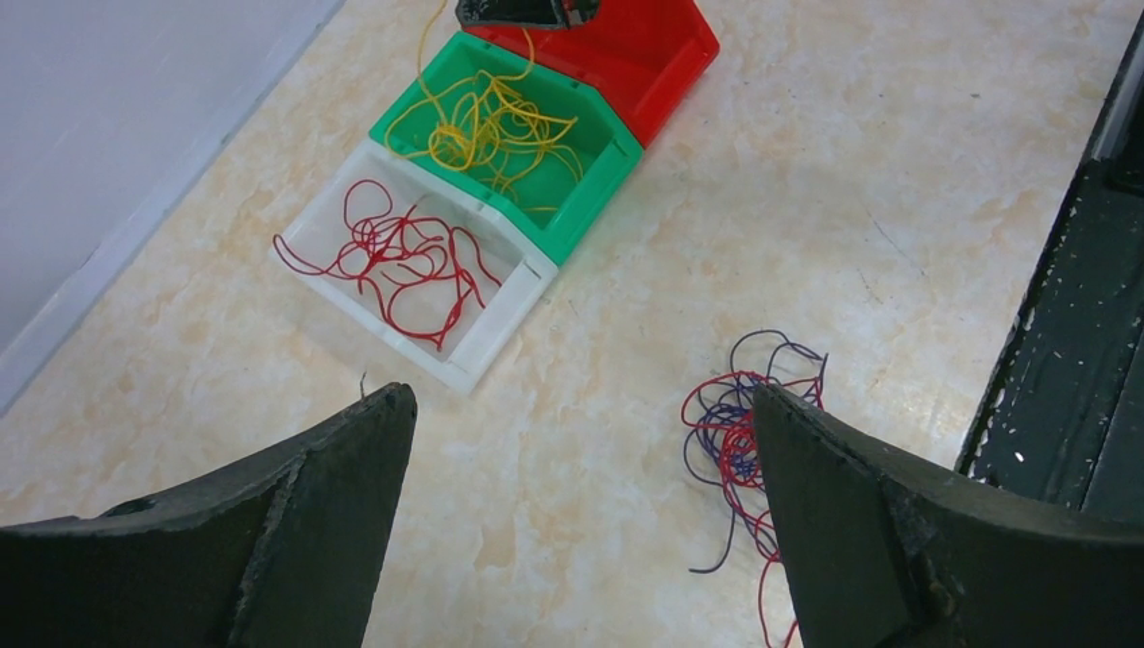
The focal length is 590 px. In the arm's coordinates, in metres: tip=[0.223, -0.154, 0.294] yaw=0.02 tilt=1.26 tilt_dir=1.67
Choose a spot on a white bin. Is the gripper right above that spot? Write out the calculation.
White bin: at (331, 203)
Spot straight below the gripper: (673, 500)
Offset right in the image: about -0.244 m
Offset up in the image: about 0.217 m
Image right, in the arm's axes = (cos(yaw), sin(yaw)) = (cos(0.02), sin(0.02)) = (1.000, 0.020)
Image up, in the arm's axes = (-sin(yaw), cos(yaw)) = (-0.020, 1.000)
Move = offset right * image right + offset up * image up = -0.244 * (1.000, 0.020) + 0.217 * (-0.020, 1.000) = (-0.248, 0.212) m
Target = tip + move = (0.223, -0.154) + (-0.248, 0.212) = (-0.025, 0.058) m
Distance to move = sqrt((-0.248)^2 + 0.212^2) = 0.326 m
Lined up (within 0.02 m)? 0.326 >= 0.02, so no
